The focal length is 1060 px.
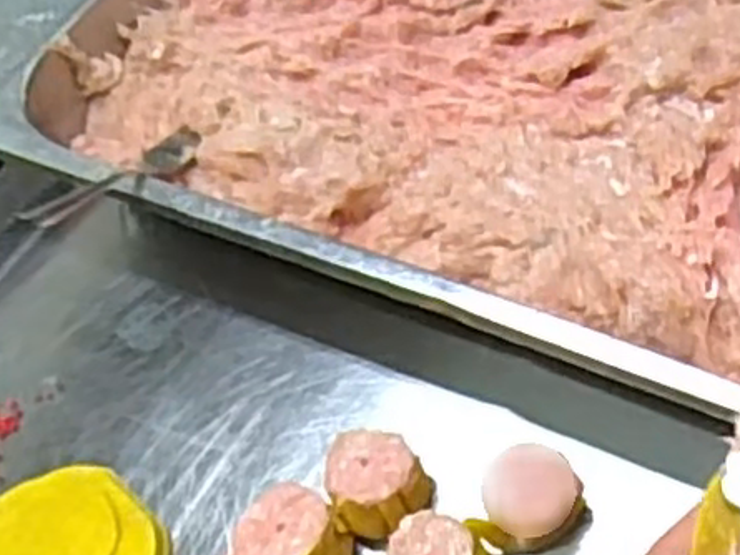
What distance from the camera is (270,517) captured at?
1.500 ft

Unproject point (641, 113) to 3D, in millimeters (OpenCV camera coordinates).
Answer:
(135, -82, 518)

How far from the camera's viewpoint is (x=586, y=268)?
456mm

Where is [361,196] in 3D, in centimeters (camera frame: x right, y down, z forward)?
(-0.2, -3.9, 52.1)

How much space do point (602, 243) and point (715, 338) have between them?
0.067 metres

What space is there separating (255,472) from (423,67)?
230 mm

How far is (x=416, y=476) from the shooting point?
18.17 inches

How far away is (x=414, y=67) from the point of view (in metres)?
0.587

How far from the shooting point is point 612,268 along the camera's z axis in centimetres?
45.0

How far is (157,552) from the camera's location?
1.598ft

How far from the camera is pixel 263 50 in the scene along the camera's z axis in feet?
1.936

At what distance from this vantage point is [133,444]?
53.0cm

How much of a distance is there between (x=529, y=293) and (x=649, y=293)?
0.054 meters

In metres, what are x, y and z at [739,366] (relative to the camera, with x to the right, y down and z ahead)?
(0.150, 0.037, 0.418)

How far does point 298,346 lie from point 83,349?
10.5cm

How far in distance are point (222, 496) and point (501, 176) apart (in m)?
0.188

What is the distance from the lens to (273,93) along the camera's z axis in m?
0.562
